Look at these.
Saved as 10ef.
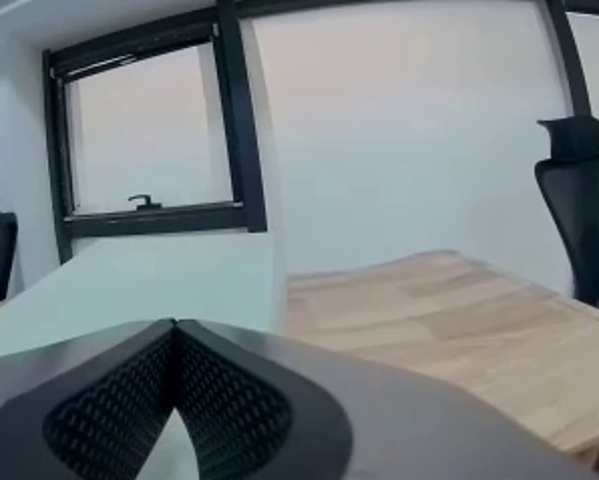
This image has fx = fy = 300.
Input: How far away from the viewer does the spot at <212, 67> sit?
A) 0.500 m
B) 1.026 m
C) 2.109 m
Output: B)
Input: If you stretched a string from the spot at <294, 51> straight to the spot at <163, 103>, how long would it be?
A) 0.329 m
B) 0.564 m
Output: B)
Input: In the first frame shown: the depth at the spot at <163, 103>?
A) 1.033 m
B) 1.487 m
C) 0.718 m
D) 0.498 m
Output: A)
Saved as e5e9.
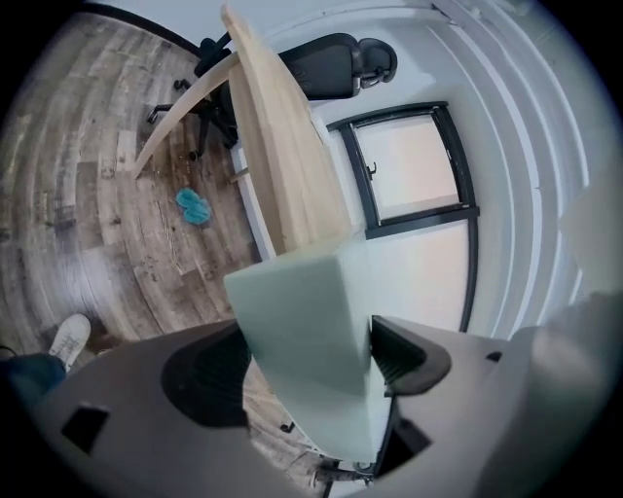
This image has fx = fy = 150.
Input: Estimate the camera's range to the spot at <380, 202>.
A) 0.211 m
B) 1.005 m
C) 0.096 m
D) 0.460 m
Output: B)
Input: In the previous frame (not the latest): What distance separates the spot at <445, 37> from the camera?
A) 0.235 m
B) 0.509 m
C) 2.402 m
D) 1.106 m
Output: D)
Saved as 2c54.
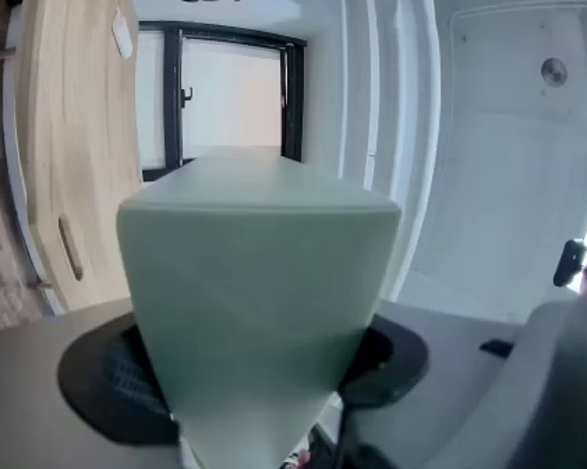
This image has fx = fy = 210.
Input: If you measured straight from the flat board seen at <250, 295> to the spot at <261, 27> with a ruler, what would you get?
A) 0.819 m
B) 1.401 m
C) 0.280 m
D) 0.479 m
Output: B)
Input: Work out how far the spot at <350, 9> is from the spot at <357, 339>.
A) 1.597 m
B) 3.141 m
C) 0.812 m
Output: A)
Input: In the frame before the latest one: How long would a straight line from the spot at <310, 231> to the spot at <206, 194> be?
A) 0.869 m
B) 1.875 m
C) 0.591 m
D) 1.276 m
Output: A)
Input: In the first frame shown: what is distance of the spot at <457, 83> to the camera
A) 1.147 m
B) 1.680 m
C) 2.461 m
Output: A)
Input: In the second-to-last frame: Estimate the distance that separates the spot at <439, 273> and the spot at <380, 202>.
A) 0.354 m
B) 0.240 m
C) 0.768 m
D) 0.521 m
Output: C)
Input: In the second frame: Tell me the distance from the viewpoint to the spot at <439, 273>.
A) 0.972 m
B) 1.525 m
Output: A)
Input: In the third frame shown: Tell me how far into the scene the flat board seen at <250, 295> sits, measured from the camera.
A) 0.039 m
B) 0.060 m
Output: B)
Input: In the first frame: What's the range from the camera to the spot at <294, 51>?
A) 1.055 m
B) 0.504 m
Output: A)
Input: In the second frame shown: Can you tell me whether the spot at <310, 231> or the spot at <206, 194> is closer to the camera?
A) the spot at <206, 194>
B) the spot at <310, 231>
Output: B)
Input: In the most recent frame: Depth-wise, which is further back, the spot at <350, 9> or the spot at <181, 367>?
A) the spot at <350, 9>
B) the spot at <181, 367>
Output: A)
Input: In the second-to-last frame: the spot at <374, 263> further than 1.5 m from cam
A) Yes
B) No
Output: B)
